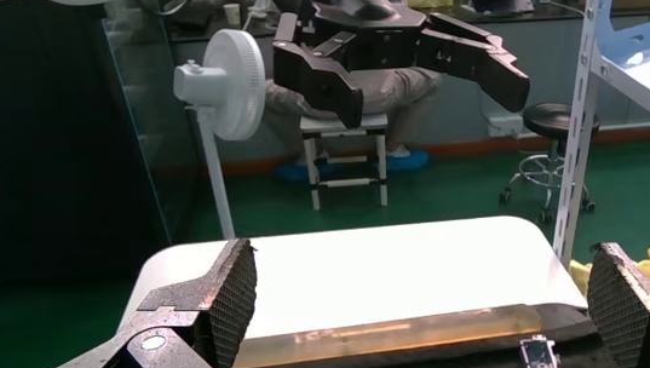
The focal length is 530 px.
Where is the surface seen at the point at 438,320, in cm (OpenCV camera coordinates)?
(12.9, 15.4, 57.8)

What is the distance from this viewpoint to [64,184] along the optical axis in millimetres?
1857

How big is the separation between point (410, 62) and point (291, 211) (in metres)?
2.074

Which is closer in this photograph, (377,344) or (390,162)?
(377,344)

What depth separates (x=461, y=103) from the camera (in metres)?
2.663

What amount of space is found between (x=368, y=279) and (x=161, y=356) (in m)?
0.613

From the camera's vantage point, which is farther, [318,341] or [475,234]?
[475,234]

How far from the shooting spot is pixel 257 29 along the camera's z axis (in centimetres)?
253.9

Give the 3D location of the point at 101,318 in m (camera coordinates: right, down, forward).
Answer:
(-0.773, 0.475, 1.920)

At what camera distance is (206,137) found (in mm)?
1806

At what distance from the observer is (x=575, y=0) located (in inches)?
98.48

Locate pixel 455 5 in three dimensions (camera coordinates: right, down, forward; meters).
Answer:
(0.642, -0.869, 2.578)

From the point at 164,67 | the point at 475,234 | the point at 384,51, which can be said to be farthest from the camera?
the point at 164,67

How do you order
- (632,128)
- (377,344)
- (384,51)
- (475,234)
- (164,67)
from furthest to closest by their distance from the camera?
1. (632,128)
2. (164,67)
3. (475,234)
4. (377,344)
5. (384,51)

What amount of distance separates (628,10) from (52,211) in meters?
2.522

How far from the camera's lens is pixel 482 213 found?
2283mm

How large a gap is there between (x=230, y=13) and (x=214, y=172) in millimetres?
1133

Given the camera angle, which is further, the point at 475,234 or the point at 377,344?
the point at 475,234

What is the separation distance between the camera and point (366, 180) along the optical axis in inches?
94.02

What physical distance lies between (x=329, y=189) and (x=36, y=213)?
3.907ft

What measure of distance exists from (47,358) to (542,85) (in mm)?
2396

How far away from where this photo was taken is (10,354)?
181.5 cm

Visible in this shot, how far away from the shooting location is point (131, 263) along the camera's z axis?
2024 millimetres
